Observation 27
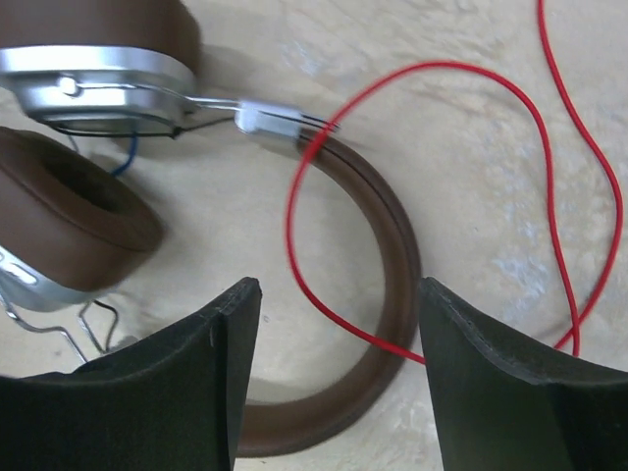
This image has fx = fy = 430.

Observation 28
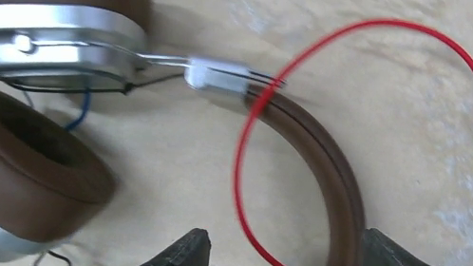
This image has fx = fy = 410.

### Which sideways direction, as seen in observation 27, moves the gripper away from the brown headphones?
right

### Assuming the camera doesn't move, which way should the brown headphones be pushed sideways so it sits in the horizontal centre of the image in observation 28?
right

